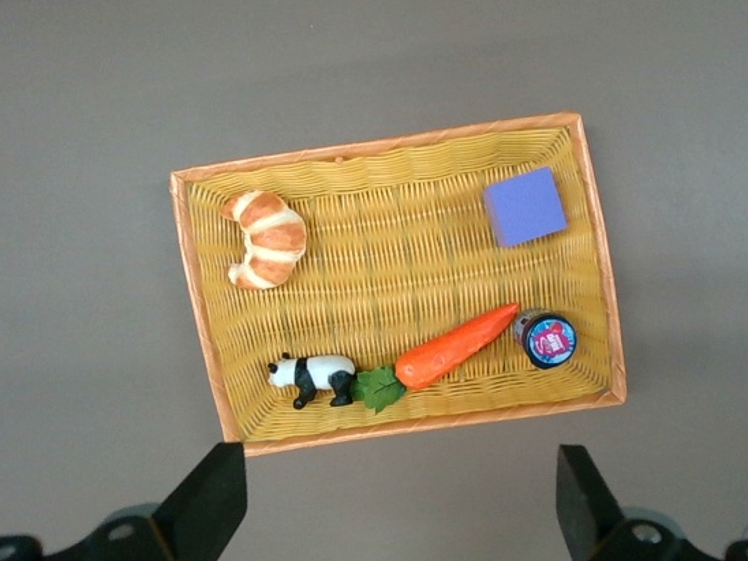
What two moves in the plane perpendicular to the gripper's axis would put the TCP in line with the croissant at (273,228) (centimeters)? You'd move 15 centimeters left and 8 centimeters up.
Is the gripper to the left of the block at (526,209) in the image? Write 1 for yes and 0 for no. 1
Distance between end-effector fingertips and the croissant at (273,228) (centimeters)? Roughly 39 centimeters.
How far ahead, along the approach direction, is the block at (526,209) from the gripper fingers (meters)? Around 0.34 meters forward.
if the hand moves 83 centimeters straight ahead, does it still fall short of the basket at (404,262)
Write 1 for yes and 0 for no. 0
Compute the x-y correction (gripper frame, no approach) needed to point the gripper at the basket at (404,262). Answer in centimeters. It's 2 centimeters left and 4 centimeters up in the gripper's frame.
